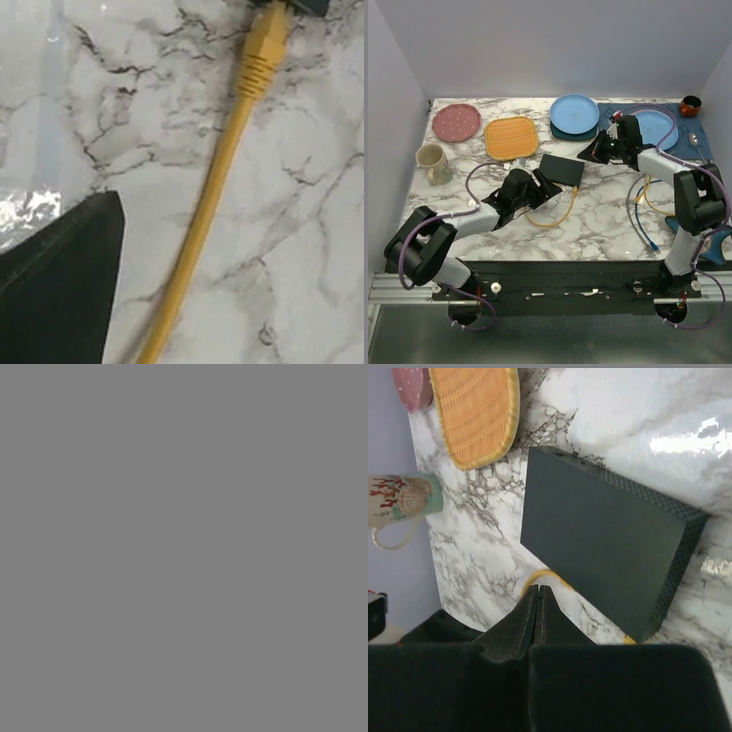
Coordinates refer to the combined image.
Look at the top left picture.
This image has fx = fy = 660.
Input: What is the distance between the camera and the point at <71, 20>? Roughly is fine. Tell me briefly.
Output: 7 in, roughly.
Input: Depth of the point at <192, 37> from the viewer? Roughly is fine. Tell me briefly.
Output: Approximately 9 in.
Input: please estimate depth for the point at <126, 34>
Roughly is fine. Tell me briefly.
Output: Close to 8 in.
Input: Which is farther away in this picture, the point at <208, 223> or the point at <34, 52>? Tell me briefly.
Output: The point at <208, 223> is further away.
Input: Let me know the depth of the point at <67, 7>. Roughly is fine. Tell me briefly.
Output: The depth is 7 in.
Input: What's the range from the camera to the point at <331, 69>? Roughly is fine. Tell me briefly.
Output: 11 in, roughly.
Input: The point at <331, 69> to the point at <208, 223>, how far? Roughly is fine. Tell me briefly.
Output: Around 4 in.
